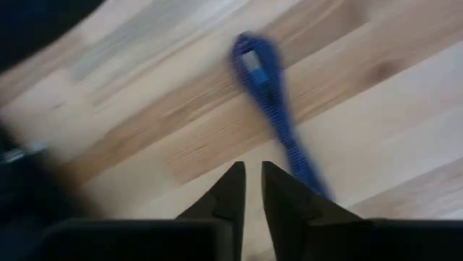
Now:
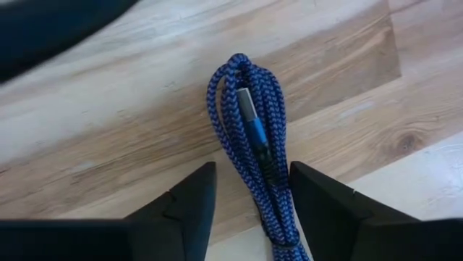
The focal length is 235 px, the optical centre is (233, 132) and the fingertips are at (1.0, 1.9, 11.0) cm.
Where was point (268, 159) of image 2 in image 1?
[269, 92]
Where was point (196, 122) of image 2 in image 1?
[226, 77]
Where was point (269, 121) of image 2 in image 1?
[267, 68]
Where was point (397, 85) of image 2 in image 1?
[366, 29]
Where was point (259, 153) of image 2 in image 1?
[262, 89]
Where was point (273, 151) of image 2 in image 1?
[272, 86]
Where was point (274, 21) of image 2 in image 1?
[263, 6]
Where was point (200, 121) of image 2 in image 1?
[228, 76]
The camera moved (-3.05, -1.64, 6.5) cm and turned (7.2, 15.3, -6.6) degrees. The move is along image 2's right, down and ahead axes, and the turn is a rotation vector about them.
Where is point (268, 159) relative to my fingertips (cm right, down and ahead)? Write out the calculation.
Same point in image 1: (269, 92)
Lens distortion: small
Without the rotation = (269, 92) rotated by (-7.2, -15.3, 6.6) degrees = (208, 123)
Shift in x = 208 - 268 = -60 px
Pixels from centre = 208 - 233 = -25 px
Depth = (focal length * move right - pixels from centre * move ahead) / shift = (235 * (-3.05) - (-25) * 6.5) / (-60) = (-716.75 - (-162.5)) / (-60) = -554.25 / (-60) = 9.2 cm
Right of the camera = (x - centre x) * depth / focal length = (268 - 233) * 9.2 / 235 = 1.4 cm
Down from the camera = (y - centre y) * depth / focal length = (159 - 132) * 9.2 / 235 = 1.1 cm
From the fingertips = (right, down, depth) - fingertips = (1.4, 1.1, 9.2) - (1.0, 1.9, 11.0) = (0.4, -0.8, -1.8) cm
Would closing now pinch that exact spot? maybe
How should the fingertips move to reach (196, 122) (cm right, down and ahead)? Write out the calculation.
Same point in image 1: (226, 77)
Lens distortion: small
Without the rotation = (226, 77) rotated by (-7.2, -15.3, 6.6) degrees = (167, 102)
Shift in x = 167 - 196 = -29 px
Pixels from centre = 167 - 233 = -66 px
Depth = (focal length * move right - pixels from centre * move ahead) / shift = (235 * (-3.05) - (-66) * 6.5) / (-29) = (-716.75 - (-429)) / (-29) = -287.75 / (-29) = 9.9 cm
Right of the camera = (x - centre x) * depth / focal length = (196 - 233) * 9.9 / 235 = -1.6 cm
Down from the camera = (y - centre y) * depth / focal length = (122 - 132) * 9.9 / 235 = -0.4 cm
From the fingertips = (right, down, depth) - fingertips = (-1.6, -0.4, 9.9) - (1.0, 1.9, 11.0) = (-2.6, -2.3, -1.1) cm
Would closing now pinch that exact spot? no
